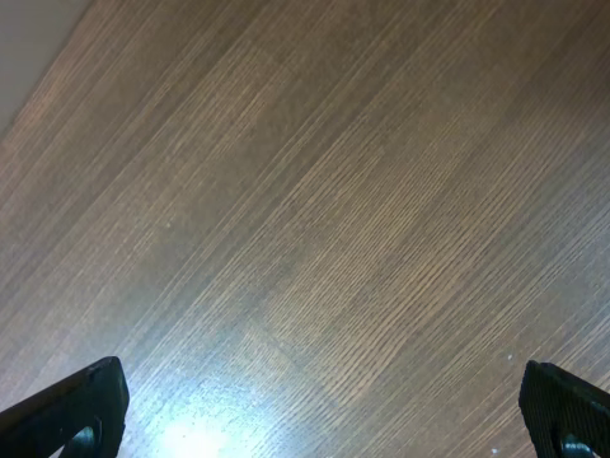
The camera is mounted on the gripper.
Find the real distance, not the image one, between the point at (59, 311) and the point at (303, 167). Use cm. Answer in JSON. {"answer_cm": 24.9}
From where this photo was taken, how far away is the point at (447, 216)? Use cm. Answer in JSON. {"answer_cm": 29.3}
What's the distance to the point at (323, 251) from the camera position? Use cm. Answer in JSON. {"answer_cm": 31.5}
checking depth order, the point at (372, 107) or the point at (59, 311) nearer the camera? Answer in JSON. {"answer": "point at (372, 107)"}
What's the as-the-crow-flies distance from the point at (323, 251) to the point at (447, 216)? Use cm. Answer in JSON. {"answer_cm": 9.6}
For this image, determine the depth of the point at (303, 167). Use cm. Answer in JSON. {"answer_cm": 32.1}
